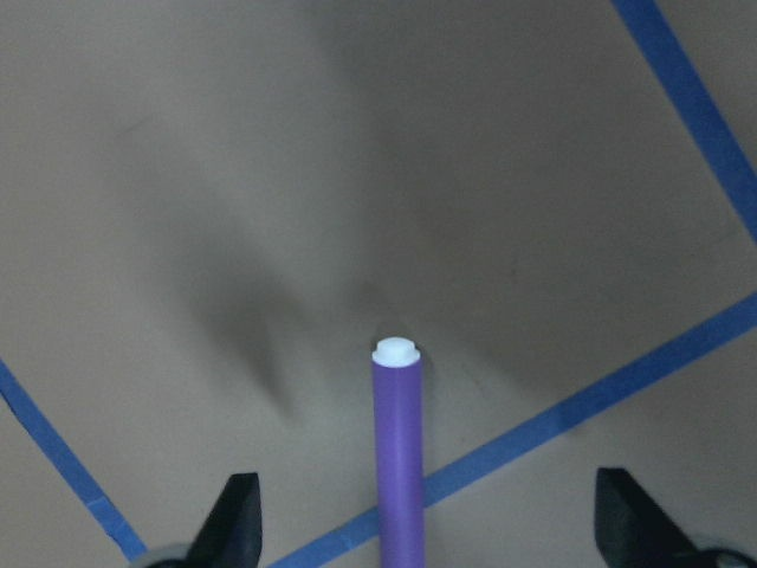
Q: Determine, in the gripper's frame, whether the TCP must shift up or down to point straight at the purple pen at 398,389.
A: It's up.
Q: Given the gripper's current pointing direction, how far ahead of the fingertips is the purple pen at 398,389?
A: About 14 millimeters, forward only.
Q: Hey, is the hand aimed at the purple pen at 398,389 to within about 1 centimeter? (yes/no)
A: No
